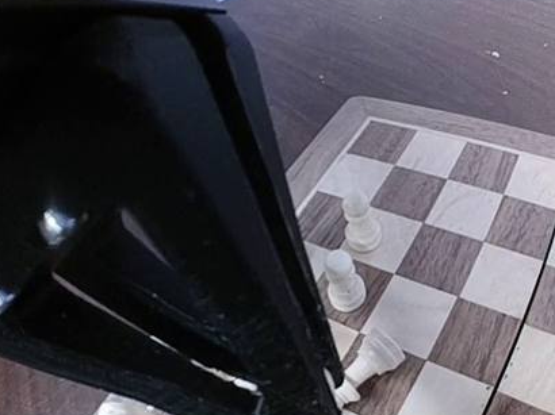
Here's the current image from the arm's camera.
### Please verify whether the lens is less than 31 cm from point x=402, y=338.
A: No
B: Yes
B

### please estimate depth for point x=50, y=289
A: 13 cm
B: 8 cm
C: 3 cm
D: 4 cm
B

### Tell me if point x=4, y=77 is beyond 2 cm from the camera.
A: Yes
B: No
A

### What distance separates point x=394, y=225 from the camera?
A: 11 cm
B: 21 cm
B

